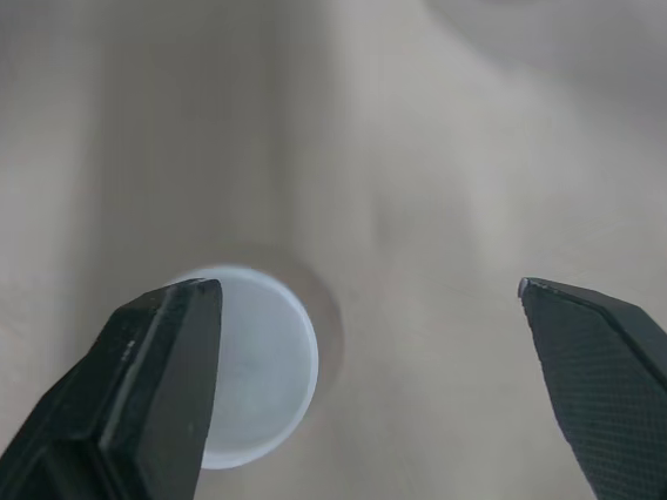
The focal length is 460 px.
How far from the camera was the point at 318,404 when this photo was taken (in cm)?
15.3

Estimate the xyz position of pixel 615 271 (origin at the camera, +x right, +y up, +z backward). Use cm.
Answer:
(10.1, -0.8, -16.5)

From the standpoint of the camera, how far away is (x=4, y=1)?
0.207 metres

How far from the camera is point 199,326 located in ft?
0.268

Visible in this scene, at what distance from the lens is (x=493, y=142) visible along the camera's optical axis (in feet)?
0.595

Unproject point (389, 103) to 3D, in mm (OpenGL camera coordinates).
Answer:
(22, 59, -187)

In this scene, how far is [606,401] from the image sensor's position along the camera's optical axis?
0.246ft

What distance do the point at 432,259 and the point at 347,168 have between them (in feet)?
0.158

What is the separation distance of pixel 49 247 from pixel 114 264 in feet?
0.087

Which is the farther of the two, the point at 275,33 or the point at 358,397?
the point at 275,33

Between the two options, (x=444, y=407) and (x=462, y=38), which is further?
(x=462, y=38)

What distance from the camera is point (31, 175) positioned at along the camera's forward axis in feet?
0.588

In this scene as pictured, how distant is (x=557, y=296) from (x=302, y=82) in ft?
0.463

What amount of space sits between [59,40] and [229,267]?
13.1cm

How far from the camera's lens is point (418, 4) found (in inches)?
7.97

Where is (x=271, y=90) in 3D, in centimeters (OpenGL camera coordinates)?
(-2.5, 6.5, -19.0)

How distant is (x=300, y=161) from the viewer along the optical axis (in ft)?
0.592

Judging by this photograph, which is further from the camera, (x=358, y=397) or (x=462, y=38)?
(x=462, y=38)

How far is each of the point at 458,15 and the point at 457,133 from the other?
0.191ft

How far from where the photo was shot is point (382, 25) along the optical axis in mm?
199

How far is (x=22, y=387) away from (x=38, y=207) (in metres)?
0.067
